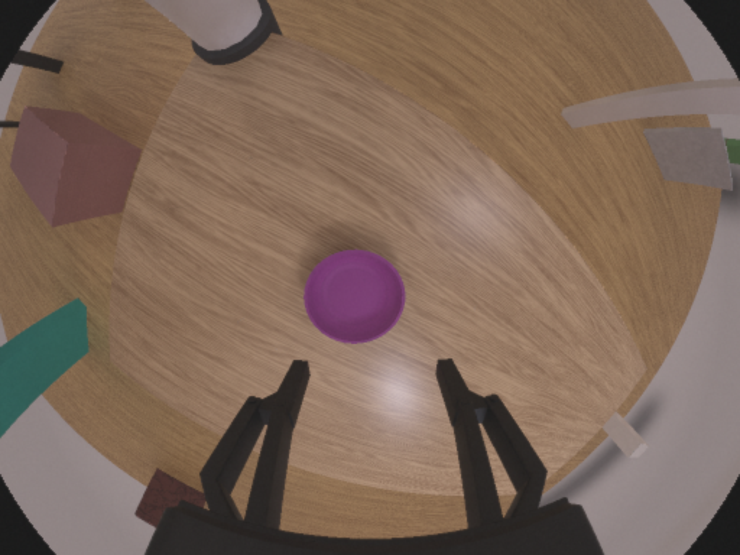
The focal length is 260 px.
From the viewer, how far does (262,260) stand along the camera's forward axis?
0.240 metres

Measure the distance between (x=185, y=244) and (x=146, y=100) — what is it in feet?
4.544

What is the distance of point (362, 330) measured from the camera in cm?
25.9

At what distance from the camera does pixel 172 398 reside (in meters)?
0.290

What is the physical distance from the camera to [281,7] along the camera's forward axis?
694mm

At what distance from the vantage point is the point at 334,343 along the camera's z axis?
0.274 metres

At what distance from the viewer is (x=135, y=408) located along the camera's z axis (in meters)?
1.324

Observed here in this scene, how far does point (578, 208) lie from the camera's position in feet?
3.601

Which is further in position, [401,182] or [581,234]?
[581,234]

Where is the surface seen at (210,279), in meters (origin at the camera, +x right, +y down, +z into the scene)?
(-0.170, 0.002, 0.241)

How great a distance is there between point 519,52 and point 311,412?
1.657 m

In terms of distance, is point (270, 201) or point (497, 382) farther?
point (497, 382)

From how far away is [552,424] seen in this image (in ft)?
1.240

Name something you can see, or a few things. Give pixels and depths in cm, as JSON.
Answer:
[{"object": "bowl", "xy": [354, 297], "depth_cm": 25.5}]

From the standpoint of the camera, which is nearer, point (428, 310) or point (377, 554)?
point (377, 554)

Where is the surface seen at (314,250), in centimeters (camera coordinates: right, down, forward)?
(-5.3, -2.5, 24.2)

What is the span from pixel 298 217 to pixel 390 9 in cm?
129.6

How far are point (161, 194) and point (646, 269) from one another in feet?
9.039
